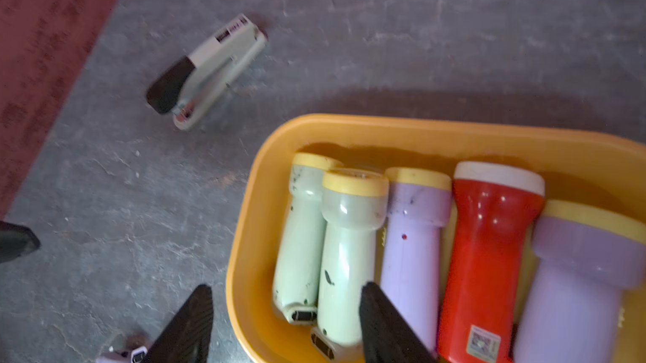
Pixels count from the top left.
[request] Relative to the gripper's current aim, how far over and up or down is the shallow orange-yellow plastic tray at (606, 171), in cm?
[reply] right 17.6 cm; up 0.5 cm
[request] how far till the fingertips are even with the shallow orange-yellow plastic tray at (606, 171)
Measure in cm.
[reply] around 7.0 cm
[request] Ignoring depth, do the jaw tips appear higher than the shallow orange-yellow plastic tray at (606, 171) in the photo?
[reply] no
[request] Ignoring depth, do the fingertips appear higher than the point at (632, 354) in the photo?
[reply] yes
